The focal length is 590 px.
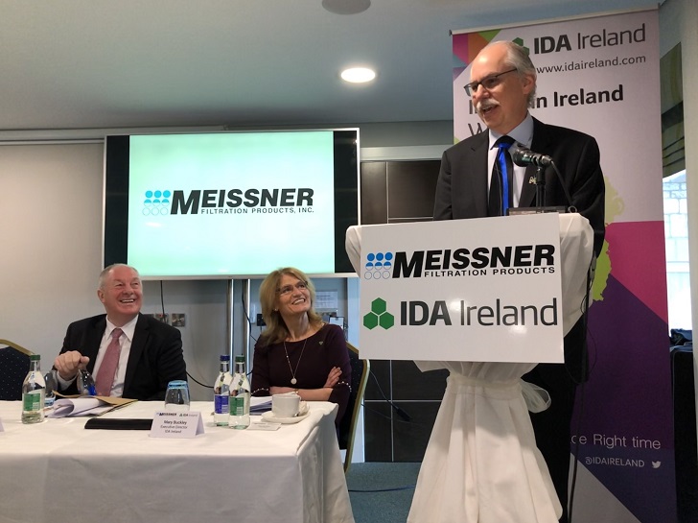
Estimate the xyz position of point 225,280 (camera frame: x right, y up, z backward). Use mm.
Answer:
(-884, -138, -4230)

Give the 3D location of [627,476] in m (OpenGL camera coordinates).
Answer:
(1.15, -0.89, -2.44)

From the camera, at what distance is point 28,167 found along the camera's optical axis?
4.39m

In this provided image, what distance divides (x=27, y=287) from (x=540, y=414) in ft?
12.9

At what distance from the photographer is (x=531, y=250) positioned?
4.12 ft

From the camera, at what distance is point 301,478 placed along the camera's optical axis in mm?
1385

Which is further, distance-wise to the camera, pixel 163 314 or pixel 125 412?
pixel 163 314

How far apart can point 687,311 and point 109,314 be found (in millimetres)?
3468

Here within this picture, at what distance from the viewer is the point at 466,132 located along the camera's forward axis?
9.02 feet

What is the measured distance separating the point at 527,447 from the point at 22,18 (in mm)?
2859

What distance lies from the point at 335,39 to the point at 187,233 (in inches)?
67.1

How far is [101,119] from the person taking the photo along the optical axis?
165 inches

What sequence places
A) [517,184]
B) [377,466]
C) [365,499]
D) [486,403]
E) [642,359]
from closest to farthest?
[486,403] < [517,184] < [642,359] < [365,499] < [377,466]

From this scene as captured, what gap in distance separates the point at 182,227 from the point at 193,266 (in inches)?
10.7

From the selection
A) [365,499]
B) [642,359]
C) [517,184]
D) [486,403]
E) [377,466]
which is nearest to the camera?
[486,403]

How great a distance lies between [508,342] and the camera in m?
1.25

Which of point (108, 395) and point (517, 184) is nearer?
point (517, 184)

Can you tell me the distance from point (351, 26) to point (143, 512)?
2.35 m

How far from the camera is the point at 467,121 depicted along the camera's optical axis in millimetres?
2752

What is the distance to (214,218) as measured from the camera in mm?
4004

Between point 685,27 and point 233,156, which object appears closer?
point 685,27

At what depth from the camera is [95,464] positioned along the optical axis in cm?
142

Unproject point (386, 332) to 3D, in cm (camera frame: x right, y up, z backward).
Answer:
(9, -16, -137)
